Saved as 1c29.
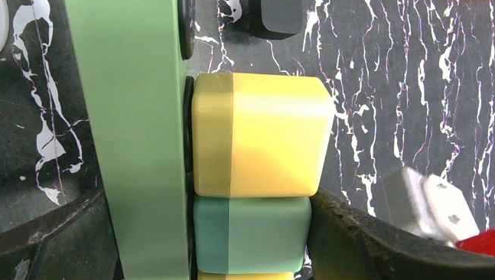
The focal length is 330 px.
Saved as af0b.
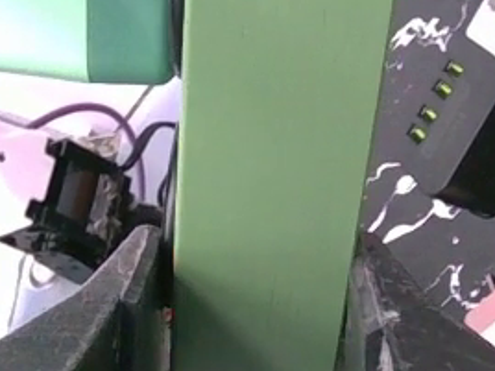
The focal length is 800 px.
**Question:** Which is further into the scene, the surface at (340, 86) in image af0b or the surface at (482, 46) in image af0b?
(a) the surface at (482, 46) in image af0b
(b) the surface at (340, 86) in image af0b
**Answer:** a

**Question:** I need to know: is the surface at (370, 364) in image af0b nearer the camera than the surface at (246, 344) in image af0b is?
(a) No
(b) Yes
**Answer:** b

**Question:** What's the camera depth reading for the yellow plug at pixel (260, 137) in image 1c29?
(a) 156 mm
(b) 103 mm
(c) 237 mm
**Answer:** b

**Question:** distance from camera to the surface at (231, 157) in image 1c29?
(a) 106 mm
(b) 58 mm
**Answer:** a

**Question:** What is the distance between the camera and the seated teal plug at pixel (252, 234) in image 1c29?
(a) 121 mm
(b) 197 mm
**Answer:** a

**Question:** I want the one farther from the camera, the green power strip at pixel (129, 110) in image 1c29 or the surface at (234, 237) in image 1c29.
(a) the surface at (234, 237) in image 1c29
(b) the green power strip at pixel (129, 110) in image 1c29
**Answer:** a

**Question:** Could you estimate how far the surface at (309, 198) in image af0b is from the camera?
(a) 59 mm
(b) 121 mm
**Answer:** b

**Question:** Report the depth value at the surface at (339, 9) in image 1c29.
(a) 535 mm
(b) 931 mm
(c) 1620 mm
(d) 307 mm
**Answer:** d

